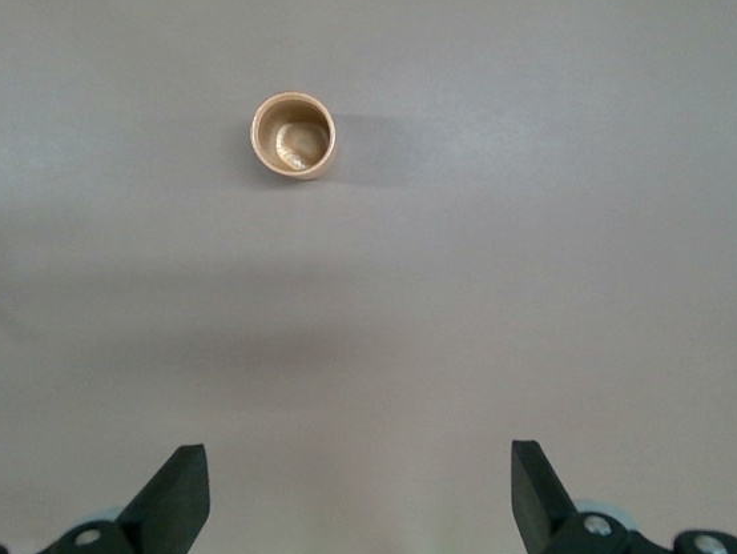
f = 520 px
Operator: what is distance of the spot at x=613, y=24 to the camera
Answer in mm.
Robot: 586 millimeters
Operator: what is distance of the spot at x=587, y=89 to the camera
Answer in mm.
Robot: 600 millimeters
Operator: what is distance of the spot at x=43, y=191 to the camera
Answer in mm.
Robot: 631 millimeters
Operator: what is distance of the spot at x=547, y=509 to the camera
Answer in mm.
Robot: 114 millimeters
